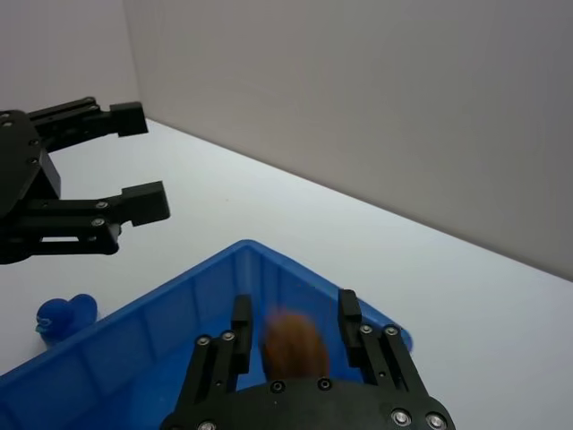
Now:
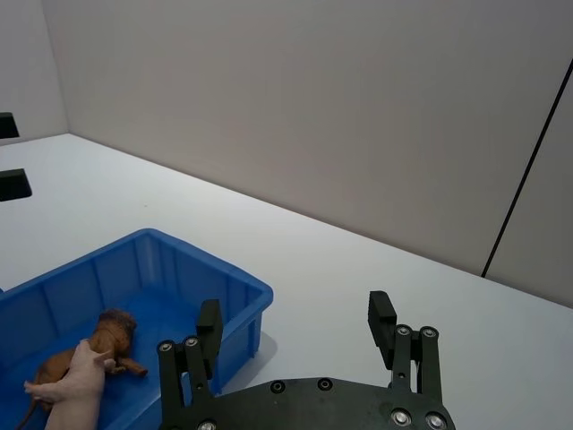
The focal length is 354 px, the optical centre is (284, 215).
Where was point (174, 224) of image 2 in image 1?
[260, 224]
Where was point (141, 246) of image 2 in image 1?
[241, 260]
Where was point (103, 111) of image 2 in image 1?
[178, 94]
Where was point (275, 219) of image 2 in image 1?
[372, 221]
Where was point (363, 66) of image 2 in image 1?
[508, 40]
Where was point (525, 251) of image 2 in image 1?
out of view
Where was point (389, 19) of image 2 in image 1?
out of view
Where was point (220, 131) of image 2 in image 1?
[309, 118]
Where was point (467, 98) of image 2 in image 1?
out of view
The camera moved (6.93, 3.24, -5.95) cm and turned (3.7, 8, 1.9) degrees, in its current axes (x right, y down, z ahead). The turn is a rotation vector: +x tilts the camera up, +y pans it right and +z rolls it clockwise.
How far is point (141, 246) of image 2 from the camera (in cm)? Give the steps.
Match in image 1: (241, 260)
Lens distortion: small
Without the rotation = (241, 260) rotated by (-3.7, -8, -1.9) degrees = (191, 287)
Disparity in x = 191 - 141 = 50 px
Pixels from centre = 191 - 284 = -93 px
Depth = (focal length · move right - pixels from centre · move ahead) / disparity = (354 · 6.93 - (-93) · (-5.95)) / 50 = (2453.22 - 553.35) / 50 = 1899.87 / 50 = 38.0 cm
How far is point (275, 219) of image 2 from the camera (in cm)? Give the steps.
Match in image 1: (372, 221)
Lens distortion: small
Without the rotation = (372, 221) rotated by (-3.7, -8, -1.9) degrees = (322, 241)
Disparity in x = 322 - 275 = 47 px
Pixels from centre = 322 - 284 = 38 px
Depth = (focal length · move right - pixels from centre · move ahead) / disparity = (354 · 6.93 - 38 · (-5.95)) / 47 = (2453.22 - (-226.1)) / 47 = 2679.32 / 47 = 57.0 cm
